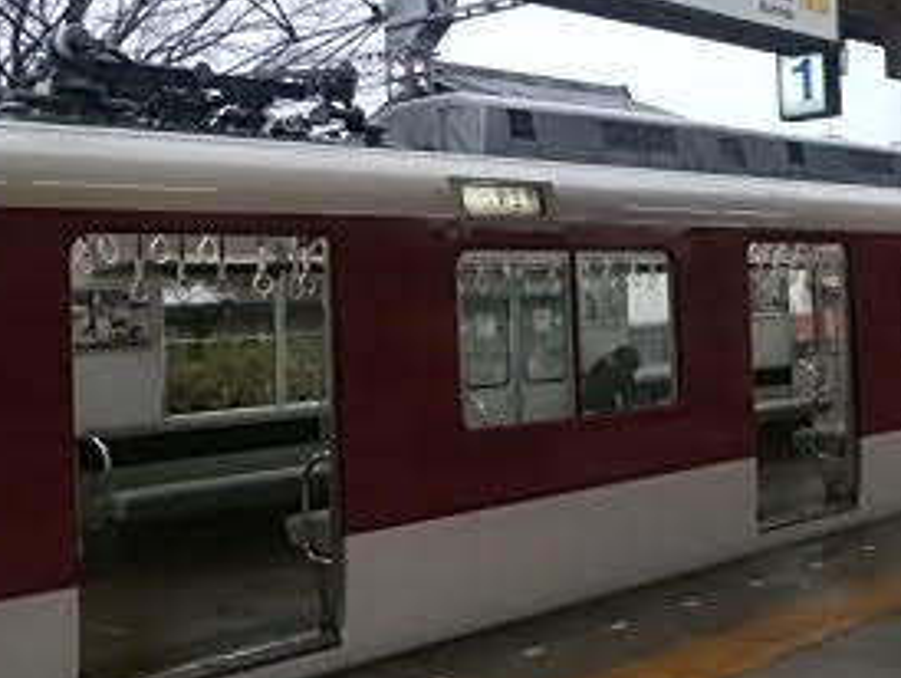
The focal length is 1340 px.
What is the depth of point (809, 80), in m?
6.530
